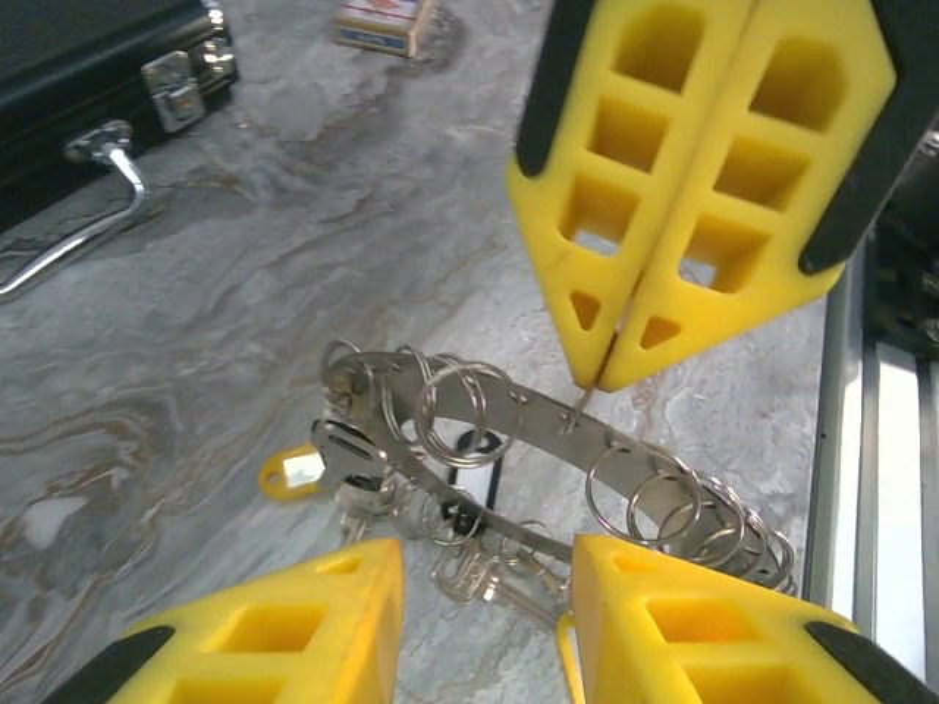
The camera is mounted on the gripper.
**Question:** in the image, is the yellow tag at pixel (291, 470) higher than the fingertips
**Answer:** yes

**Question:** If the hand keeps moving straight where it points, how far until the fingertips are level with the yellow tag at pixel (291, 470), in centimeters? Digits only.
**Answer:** 12.9

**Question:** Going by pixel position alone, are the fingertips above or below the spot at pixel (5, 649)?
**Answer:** above

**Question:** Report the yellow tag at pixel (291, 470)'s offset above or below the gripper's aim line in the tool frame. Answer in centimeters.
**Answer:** 7.8 down

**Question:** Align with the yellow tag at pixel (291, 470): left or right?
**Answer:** left

